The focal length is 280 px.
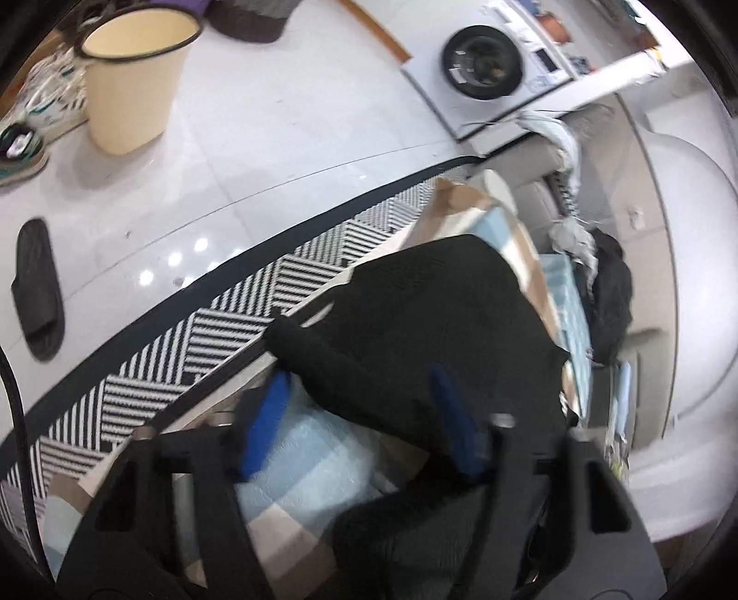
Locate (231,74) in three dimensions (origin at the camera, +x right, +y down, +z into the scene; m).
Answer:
(-0.469, -0.810, 0.734)

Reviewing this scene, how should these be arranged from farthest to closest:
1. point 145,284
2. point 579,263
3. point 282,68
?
point 579,263, point 282,68, point 145,284

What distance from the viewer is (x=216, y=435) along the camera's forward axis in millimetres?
66

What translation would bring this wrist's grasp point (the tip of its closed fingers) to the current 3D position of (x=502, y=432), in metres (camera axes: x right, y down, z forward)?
(0.040, 0.004, -0.065)

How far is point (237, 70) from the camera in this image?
0.752 m

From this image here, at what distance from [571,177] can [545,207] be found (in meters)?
0.292

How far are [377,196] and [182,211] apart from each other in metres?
0.647

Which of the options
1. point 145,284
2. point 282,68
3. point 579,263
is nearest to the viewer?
point 145,284

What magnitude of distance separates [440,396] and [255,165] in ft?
2.715

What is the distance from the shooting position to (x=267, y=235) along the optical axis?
27.92 inches

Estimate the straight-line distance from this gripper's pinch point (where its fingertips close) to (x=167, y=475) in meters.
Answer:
0.095

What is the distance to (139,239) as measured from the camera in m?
0.506

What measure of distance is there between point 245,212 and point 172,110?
1.462 ft

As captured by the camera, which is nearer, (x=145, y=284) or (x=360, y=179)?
(x=145, y=284)

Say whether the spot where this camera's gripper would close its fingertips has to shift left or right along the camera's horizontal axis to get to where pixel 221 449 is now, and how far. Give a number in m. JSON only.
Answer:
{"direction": "left", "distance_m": 0.036}

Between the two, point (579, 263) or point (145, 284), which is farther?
point (579, 263)

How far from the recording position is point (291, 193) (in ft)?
2.575

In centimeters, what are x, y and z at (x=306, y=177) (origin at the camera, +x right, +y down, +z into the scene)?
(-16.4, -36.7, 83.1)

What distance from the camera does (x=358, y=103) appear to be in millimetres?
1107

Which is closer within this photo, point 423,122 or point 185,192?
point 185,192

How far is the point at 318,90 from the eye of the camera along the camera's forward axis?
0.974m

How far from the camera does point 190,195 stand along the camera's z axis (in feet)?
1.970

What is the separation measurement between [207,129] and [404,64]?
59.99 inches

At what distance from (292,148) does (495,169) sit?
1128mm

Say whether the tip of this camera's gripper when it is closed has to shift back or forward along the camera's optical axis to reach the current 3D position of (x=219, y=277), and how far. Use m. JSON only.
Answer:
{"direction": "forward", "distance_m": 0.457}

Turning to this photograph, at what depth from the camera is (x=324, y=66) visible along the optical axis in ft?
3.419

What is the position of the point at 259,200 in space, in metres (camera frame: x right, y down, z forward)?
(-0.272, -0.257, 0.718)
